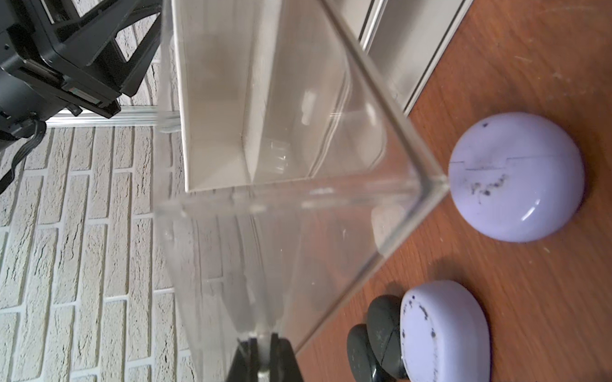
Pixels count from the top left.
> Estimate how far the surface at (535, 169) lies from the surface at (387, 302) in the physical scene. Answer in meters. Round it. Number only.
0.13
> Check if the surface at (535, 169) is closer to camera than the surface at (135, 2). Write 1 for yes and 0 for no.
1
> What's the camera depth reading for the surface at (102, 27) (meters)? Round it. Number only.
0.18
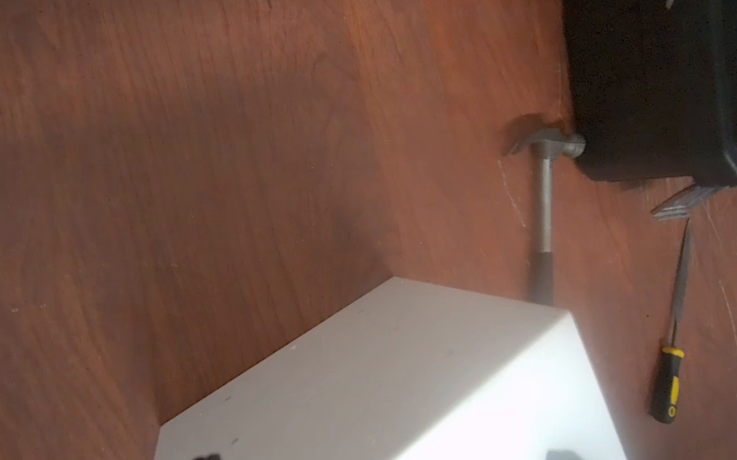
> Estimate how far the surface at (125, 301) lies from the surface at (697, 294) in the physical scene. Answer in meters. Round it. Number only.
0.47
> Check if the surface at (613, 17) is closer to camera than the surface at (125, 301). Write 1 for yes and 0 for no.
0
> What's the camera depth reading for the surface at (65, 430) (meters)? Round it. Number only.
0.21
